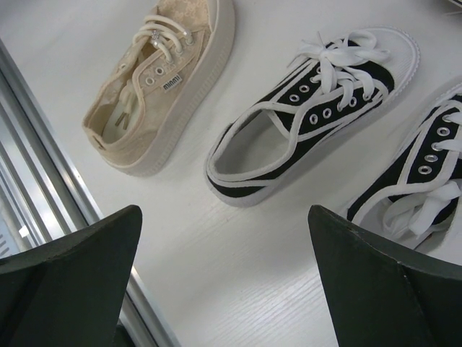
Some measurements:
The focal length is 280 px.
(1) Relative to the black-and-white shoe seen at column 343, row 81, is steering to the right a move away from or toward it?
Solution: toward
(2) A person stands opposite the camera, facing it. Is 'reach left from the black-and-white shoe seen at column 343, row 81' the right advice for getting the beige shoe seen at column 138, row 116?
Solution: no
